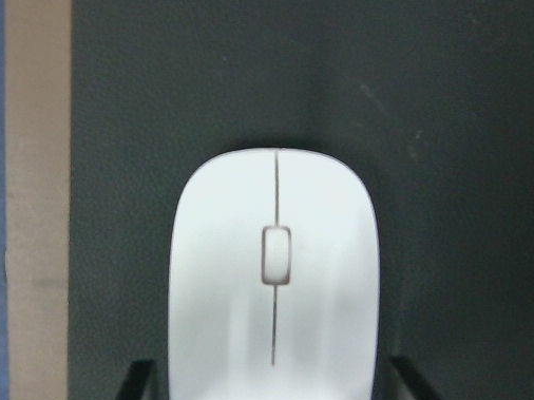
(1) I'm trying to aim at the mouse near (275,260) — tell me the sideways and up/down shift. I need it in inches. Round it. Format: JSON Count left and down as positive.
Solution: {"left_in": 0, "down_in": -2}
